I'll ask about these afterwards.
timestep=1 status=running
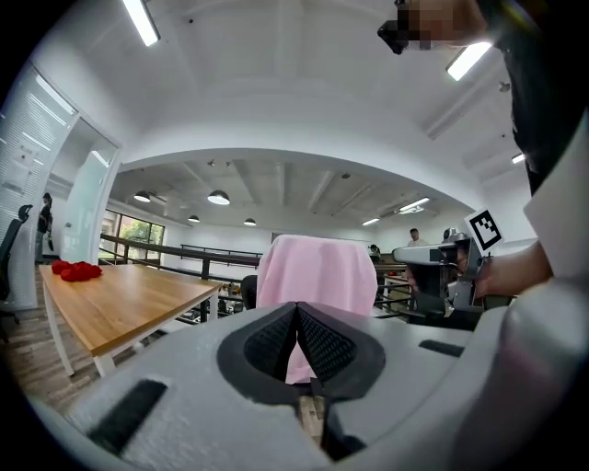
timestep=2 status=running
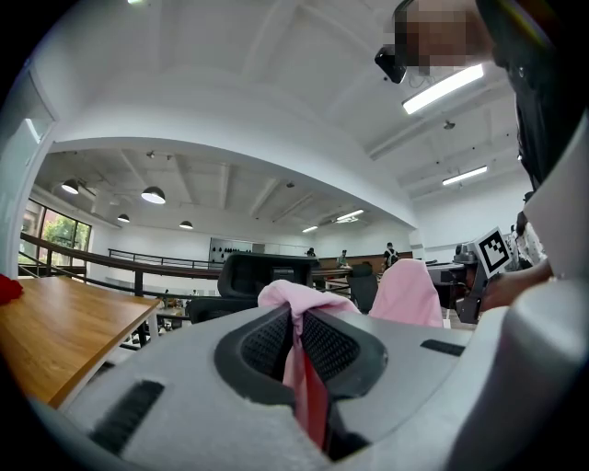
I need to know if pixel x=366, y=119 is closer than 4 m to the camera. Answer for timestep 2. Yes.
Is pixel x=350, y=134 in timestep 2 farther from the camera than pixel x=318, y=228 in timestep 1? No.
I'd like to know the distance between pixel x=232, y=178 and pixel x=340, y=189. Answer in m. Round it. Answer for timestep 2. About 4.1 m.
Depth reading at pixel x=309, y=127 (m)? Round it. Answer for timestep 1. About 1.5 m.
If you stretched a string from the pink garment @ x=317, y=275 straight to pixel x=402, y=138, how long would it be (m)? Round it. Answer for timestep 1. About 2.9 m.
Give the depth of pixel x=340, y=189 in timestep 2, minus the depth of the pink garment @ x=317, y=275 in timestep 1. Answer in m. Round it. 1.7 m.
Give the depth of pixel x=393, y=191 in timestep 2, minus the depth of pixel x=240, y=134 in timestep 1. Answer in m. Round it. 1.9 m.
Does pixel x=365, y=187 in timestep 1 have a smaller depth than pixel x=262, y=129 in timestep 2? No.
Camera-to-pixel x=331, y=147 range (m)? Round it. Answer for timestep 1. About 1.5 m.
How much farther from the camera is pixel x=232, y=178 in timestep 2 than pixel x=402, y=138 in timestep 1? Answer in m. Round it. 2.8 m.
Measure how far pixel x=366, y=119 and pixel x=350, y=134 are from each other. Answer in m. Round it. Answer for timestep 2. About 0.5 m.
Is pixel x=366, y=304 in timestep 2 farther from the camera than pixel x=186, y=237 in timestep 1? No.
